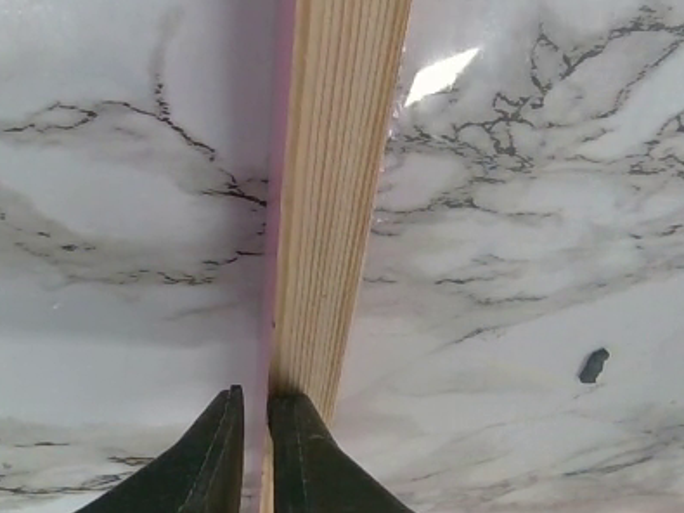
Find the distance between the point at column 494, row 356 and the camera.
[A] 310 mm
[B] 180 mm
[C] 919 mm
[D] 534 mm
B
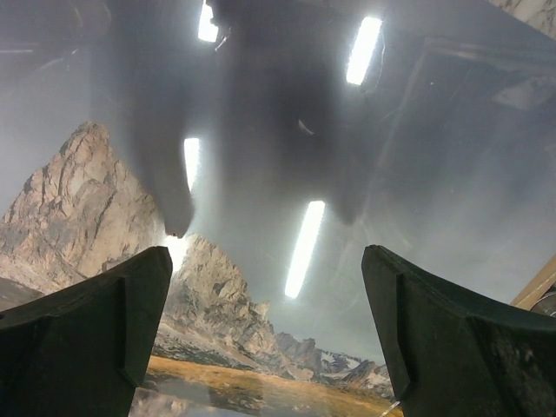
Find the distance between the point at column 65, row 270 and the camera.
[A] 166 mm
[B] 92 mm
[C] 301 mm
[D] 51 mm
A
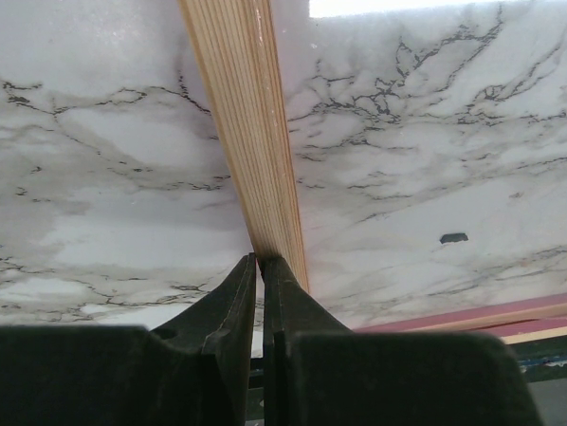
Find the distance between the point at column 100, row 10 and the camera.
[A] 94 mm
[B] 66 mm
A
